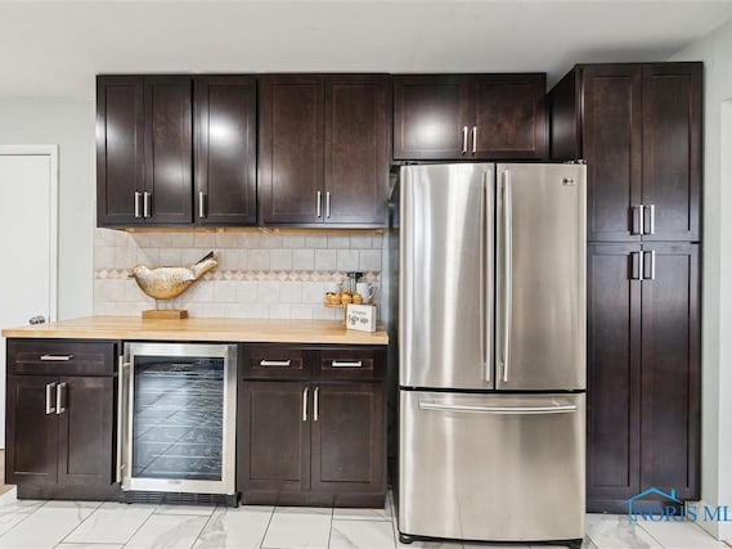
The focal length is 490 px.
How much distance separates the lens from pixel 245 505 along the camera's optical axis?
8.75 feet

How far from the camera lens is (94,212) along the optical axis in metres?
3.40

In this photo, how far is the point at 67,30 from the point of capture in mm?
2468

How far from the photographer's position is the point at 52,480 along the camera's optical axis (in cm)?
261

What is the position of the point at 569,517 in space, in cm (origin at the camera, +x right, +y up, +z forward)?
(95, -114, 233)

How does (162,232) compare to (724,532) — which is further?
(162,232)

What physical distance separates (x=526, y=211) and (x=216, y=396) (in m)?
1.86

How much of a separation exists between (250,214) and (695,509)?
291 cm

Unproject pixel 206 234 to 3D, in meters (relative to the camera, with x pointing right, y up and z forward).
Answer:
(-1.10, 0.27, 3.36)

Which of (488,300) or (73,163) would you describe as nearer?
(488,300)

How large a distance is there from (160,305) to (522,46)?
2.77m

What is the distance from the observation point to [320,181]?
2.94 metres

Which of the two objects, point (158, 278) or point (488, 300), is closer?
point (488, 300)

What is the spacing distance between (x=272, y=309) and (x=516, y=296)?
1.71 meters

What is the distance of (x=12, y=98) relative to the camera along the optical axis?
3.37m

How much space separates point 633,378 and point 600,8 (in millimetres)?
1815

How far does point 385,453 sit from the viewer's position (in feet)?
8.56

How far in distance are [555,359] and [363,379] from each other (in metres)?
0.96

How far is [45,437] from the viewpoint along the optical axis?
8.59 ft

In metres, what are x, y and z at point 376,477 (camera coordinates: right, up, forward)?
(0.05, -1.07, 2.60)

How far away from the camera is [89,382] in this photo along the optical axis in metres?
2.62
